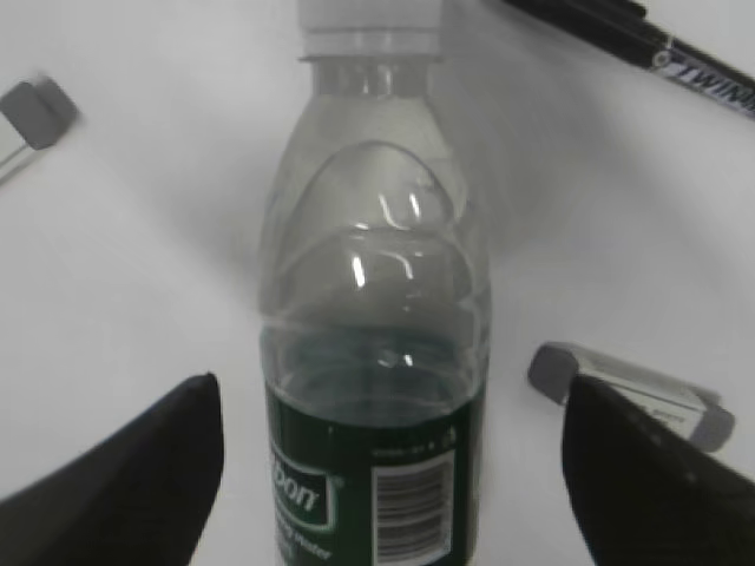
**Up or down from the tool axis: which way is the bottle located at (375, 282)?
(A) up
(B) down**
(A) up

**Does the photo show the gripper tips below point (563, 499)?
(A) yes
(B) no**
(B) no

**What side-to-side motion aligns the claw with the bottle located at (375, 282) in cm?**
0.3 centimeters left

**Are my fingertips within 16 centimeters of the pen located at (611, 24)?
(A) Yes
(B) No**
(A) Yes

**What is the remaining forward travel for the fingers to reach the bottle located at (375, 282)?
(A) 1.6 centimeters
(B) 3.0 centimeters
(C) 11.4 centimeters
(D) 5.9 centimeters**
(A) 1.6 centimeters

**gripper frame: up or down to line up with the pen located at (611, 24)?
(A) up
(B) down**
(A) up

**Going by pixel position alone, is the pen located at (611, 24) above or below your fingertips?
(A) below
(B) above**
(B) above

